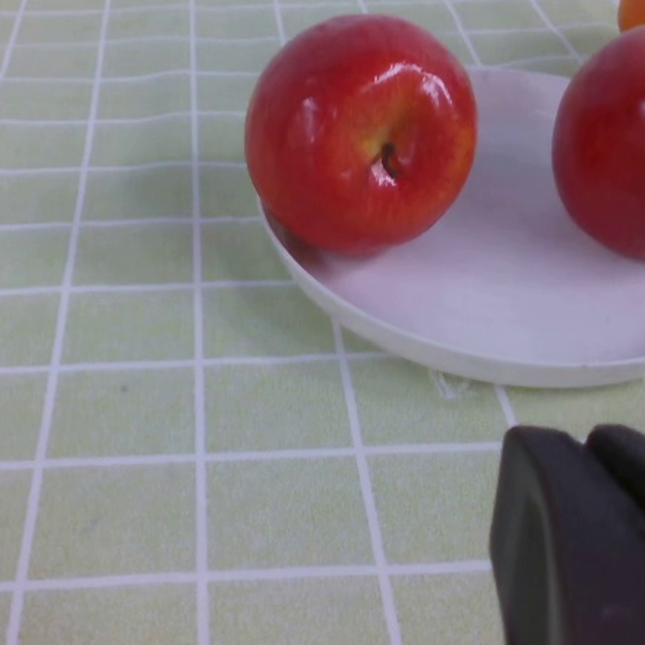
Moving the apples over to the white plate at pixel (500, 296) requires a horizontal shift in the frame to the right.
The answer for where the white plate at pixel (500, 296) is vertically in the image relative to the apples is down.
